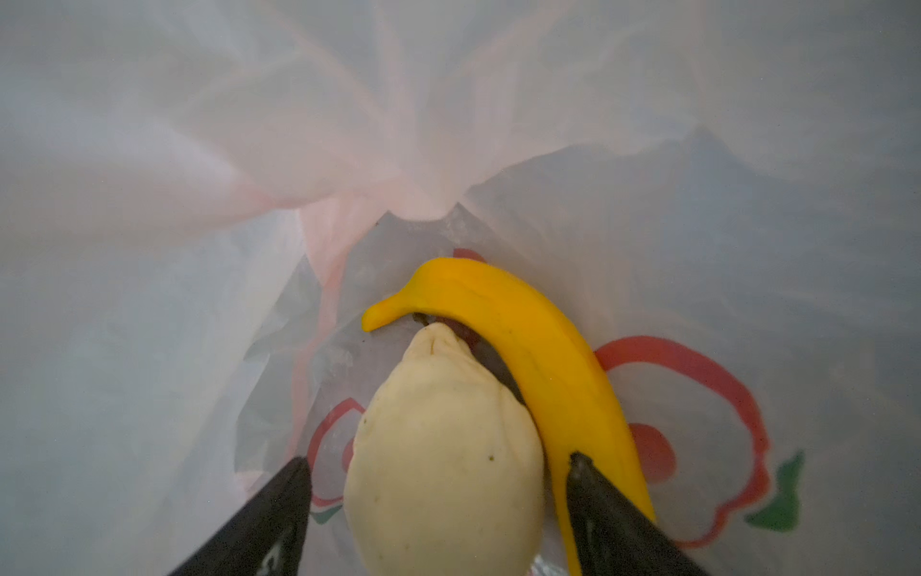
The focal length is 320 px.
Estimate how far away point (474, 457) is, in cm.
9.5
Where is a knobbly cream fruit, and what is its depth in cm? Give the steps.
Pixel: (446, 471)
Edges: (353, 449), (541, 449)
Size in the image = 541 − 353 = 188 px
Real size ≈ 6.0 cm
Depth = focal length × real size / size in the image = 320 × 6.0 / 188 = 10.2 cm
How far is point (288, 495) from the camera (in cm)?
7.9
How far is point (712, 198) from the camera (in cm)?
13.0
